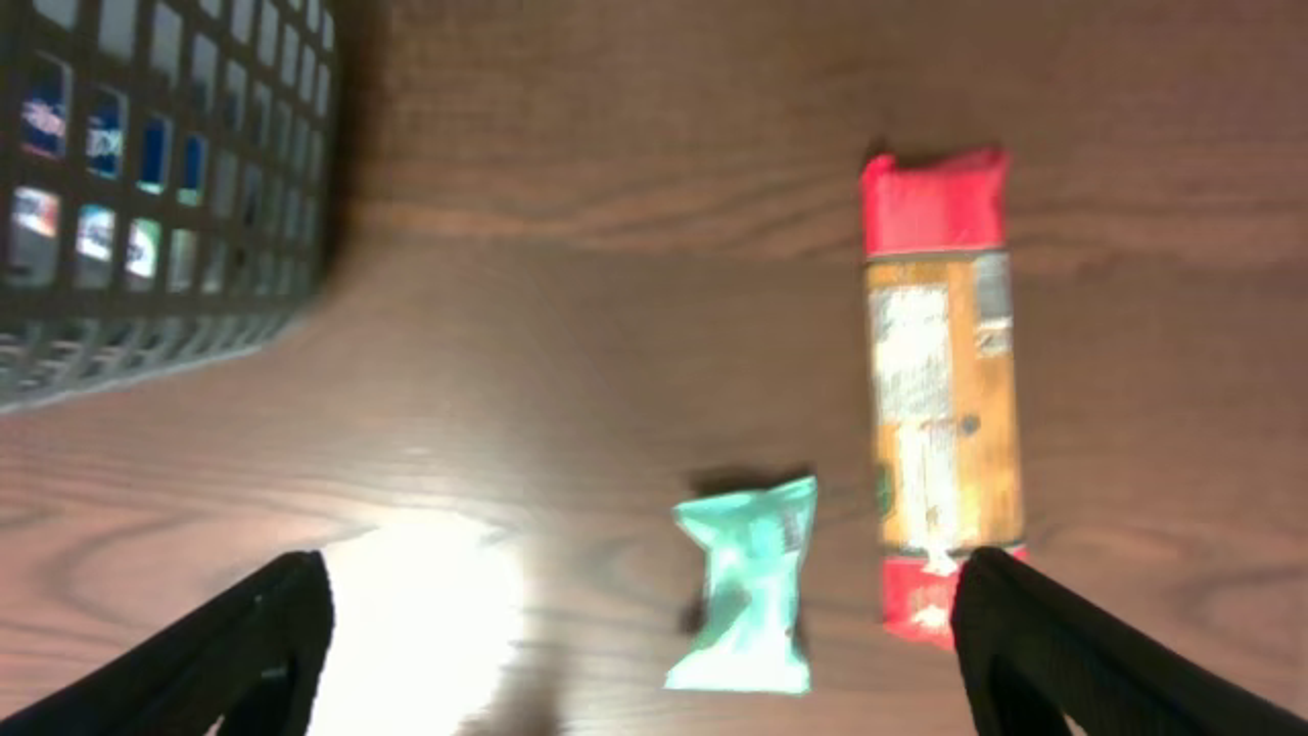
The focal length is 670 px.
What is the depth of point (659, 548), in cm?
42.1
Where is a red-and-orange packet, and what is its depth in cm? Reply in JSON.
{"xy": [939, 389], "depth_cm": 39.2}
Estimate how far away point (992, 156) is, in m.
0.412
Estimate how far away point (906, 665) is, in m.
0.428
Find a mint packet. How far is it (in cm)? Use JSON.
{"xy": [751, 583], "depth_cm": 37.4}
